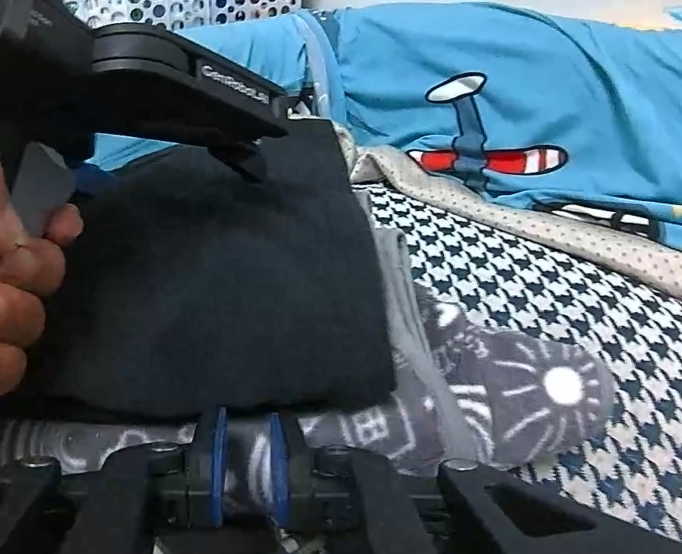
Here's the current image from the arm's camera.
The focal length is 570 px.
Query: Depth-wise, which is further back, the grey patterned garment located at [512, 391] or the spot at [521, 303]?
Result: The spot at [521, 303].
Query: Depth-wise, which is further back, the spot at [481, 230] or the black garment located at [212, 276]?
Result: The spot at [481, 230].
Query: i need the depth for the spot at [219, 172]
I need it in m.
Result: 0.277 m.
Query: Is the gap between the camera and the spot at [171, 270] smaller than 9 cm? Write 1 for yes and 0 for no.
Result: 0
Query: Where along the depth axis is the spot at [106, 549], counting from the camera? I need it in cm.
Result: 6.1 cm.
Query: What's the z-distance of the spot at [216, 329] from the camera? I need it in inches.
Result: 7.9 in.
